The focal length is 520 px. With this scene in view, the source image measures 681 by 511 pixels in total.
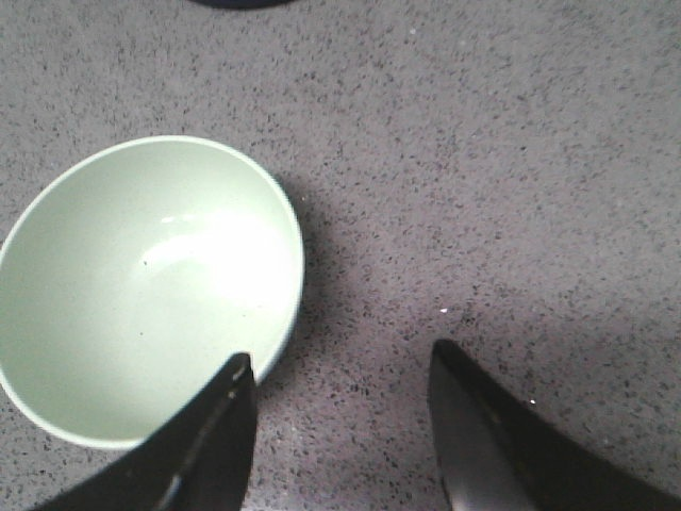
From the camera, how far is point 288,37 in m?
0.335

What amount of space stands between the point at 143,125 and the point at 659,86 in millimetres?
297

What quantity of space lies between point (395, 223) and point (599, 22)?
178 mm

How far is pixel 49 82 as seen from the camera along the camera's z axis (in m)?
0.339

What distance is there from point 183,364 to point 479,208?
169mm

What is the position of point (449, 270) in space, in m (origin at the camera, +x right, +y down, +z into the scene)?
(0.056, 0.014, 0.262)

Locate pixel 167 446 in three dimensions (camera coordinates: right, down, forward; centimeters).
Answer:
(-2.5, 3.0, 7.7)

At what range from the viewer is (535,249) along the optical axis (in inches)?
10.32

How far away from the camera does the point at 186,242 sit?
0.281 meters

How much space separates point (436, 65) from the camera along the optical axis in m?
0.314

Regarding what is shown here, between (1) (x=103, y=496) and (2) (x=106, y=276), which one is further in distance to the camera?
(2) (x=106, y=276)

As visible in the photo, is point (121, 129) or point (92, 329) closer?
point (92, 329)

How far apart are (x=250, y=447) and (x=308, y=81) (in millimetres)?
257

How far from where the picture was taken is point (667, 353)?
0.777 ft

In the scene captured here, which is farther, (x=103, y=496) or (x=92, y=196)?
(x=92, y=196)

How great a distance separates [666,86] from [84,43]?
357 mm

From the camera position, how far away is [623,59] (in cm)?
30.2

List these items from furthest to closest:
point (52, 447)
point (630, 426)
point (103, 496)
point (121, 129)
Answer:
point (121, 129)
point (52, 447)
point (630, 426)
point (103, 496)

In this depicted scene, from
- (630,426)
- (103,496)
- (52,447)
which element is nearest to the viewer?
(103,496)

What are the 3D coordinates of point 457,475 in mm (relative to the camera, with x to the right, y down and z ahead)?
(21, 41, 94)

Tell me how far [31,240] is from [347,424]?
0.544ft

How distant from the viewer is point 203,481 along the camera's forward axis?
73 mm

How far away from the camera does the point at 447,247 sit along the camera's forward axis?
26.7 centimetres
